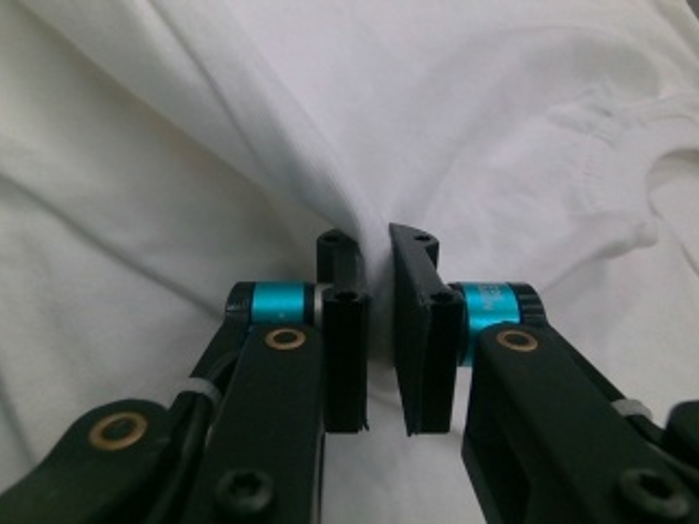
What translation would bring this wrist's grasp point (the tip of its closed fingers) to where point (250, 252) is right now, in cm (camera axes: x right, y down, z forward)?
(-3.0, -0.4, 0.3)

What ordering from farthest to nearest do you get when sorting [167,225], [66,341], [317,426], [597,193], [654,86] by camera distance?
[654,86] → [597,193] → [167,225] → [66,341] → [317,426]

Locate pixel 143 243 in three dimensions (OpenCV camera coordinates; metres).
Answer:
(-0.042, -0.004, 0.094)

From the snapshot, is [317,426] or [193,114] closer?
[317,426]

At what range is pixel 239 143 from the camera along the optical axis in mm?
101

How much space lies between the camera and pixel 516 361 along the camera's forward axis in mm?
70

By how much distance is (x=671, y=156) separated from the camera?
26.0cm

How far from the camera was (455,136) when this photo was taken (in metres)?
0.184

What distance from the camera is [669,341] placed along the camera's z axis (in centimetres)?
19.1

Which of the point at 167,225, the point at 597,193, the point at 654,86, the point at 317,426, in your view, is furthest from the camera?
the point at 654,86

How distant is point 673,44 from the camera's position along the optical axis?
325mm

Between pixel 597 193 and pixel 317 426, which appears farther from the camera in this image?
pixel 597 193

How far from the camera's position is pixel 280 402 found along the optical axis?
6.0 centimetres

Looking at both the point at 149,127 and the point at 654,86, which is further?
the point at 654,86

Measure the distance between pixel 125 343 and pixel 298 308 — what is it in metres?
0.032

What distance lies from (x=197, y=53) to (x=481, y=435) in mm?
88

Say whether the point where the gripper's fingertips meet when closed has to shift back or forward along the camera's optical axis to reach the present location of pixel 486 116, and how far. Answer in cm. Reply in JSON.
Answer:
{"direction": "forward", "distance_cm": 8.5}

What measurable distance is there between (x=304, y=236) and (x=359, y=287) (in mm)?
40

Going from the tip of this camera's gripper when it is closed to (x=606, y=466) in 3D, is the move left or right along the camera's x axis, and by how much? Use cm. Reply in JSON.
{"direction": "right", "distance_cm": 2.2}

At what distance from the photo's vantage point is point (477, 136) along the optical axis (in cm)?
19.1

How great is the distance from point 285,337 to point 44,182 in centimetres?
5.4

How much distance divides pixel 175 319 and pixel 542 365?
2.62 inches

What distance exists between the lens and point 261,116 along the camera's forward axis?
0.098 m

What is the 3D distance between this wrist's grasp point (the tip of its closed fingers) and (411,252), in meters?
0.014

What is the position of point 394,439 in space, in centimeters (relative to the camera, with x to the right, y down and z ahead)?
(0.9, 3.8, 10.1)

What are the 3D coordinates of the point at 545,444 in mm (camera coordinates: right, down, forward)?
(22, 21, 55)

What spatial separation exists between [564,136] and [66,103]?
199 millimetres
